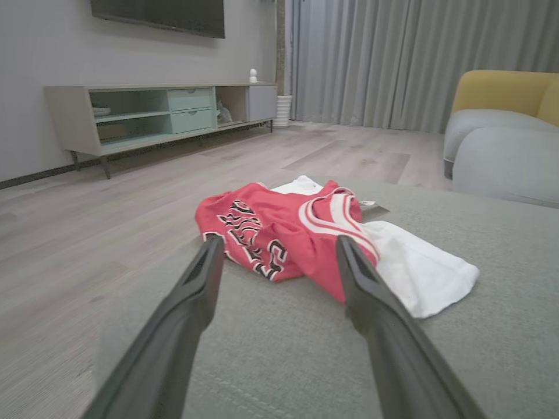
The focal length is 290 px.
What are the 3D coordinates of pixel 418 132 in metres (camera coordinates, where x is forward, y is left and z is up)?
(3.269, -1.591, 0.874)

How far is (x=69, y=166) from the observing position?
1.764m

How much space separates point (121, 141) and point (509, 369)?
203.3 cm

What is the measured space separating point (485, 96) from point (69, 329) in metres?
3.061

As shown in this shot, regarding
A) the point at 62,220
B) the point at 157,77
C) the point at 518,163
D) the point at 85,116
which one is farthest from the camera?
the point at 157,77

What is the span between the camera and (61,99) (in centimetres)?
152.1

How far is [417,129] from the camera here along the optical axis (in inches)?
133.32

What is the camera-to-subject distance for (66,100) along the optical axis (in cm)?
150.3

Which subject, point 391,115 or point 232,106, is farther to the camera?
point 391,115

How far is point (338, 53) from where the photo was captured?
3.511 metres

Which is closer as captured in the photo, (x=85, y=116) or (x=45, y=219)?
(x=45, y=219)

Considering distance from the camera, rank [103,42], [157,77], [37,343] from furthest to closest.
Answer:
[157,77], [103,42], [37,343]

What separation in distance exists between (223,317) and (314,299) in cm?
8.1

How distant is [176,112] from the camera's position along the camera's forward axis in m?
1.961

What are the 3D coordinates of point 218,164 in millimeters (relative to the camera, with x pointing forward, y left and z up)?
(1959, 414, 303)

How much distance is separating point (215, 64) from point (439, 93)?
2.422 m

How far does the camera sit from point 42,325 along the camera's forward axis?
676mm

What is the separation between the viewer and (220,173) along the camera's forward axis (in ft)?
5.877

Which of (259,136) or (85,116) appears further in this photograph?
(259,136)

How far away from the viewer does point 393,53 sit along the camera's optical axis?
3248 millimetres

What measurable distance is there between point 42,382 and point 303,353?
0.646 metres

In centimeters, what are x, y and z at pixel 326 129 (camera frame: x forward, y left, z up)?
(332.8, -54.2, 92.2)

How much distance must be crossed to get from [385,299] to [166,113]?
2.092 meters
